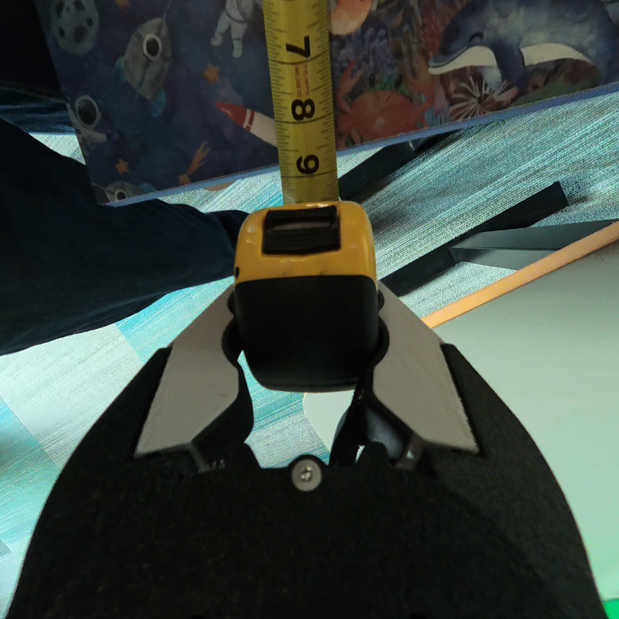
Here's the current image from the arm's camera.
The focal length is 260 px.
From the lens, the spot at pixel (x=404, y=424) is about 2.5 inches away.
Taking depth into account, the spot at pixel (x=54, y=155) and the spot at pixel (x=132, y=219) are 3.3 inches apart.
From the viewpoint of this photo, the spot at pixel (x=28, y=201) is 9.0 inches away.
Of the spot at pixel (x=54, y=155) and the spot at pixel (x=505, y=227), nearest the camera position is the spot at pixel (x=54, y=155).
